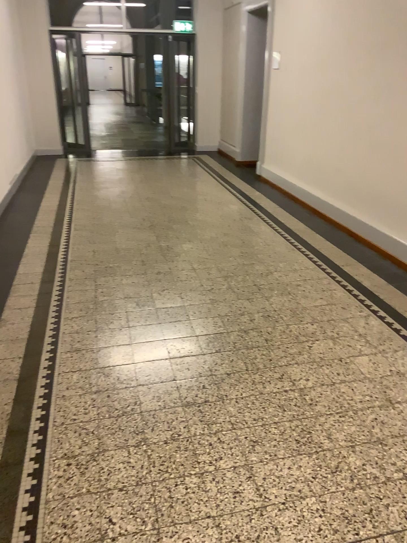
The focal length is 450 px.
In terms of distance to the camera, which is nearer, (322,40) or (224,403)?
(224,403)

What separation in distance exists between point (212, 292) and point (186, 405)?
4.00 feet

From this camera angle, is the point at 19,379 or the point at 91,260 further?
the point at 91,260

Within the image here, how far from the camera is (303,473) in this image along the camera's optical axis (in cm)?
181

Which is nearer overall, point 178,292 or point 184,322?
point 184,322

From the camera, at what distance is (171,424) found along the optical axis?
2.06 m

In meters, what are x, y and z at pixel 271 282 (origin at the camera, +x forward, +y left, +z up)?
(3.47, -0.53, -0.13)

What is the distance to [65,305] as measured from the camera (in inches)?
121

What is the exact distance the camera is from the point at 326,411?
2.14 meters

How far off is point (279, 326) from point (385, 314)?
753mm

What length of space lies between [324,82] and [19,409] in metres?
4.27

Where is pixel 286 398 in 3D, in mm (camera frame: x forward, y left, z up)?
(2225, -414, -660)

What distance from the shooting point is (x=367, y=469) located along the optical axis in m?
1.83

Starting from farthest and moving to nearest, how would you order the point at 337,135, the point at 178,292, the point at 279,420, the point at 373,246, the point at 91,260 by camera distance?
1. the point at 337,135
2. the point at 373,246
3. the point at 91,260
4. the point at 178,292
5. the point at 279,420

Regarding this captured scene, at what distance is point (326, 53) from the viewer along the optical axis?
15.3 feet

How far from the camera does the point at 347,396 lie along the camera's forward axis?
2.24 metres

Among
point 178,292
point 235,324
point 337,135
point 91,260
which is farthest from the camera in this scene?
point 337,135

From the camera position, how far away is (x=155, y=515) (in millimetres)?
1639

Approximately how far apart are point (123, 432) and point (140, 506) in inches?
15.3

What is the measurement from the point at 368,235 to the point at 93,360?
9.16 ft

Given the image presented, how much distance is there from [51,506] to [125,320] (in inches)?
53.2

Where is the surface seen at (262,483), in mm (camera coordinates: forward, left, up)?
(1764, -237, -856)

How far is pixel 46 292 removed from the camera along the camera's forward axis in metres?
3.27
